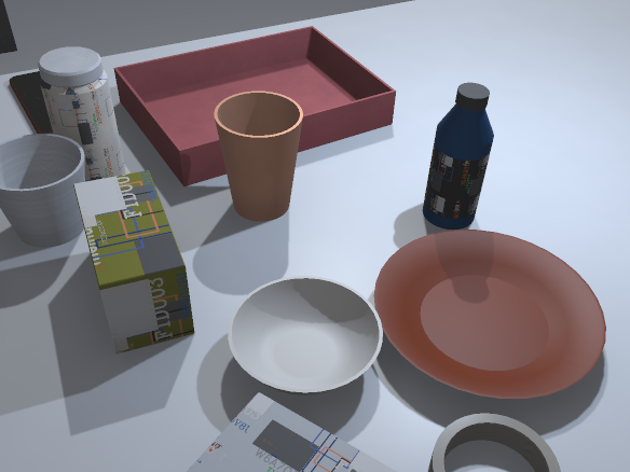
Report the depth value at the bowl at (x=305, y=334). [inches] 23.6
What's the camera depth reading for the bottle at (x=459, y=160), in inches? 26.1
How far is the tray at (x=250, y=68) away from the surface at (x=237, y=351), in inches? 20.1
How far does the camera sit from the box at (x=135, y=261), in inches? 21.6
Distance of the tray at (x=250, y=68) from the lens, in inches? 37.5
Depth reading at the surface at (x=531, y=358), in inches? 23.0
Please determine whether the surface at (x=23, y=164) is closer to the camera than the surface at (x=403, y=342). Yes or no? No.
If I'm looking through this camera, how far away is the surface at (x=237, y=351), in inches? 21.8
